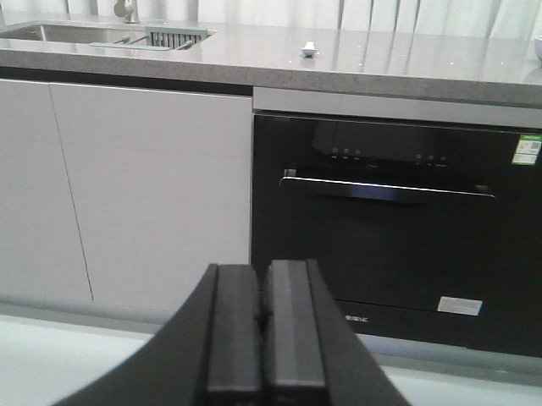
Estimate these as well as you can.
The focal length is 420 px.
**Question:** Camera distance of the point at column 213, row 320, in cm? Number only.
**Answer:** 8.8

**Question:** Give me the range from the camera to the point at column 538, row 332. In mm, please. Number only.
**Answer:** 1075

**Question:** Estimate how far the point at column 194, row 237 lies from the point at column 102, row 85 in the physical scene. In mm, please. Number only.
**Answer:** 426

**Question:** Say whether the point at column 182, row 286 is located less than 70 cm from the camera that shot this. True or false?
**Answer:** False

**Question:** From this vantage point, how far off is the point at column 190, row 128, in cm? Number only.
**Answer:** 94.0

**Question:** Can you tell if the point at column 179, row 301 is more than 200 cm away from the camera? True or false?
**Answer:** False

